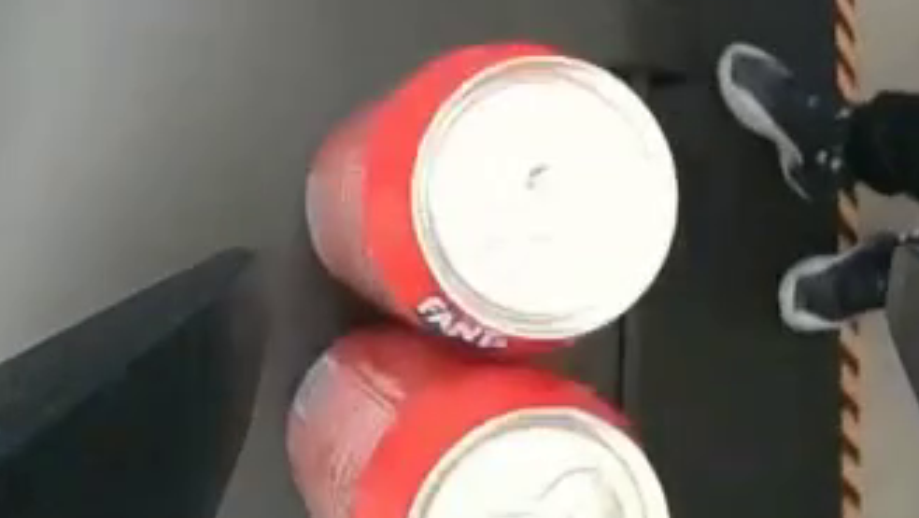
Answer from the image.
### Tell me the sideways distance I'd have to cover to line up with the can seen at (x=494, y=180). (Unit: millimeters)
10 millimetres left

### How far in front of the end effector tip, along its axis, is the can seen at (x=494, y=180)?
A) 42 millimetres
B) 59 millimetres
B

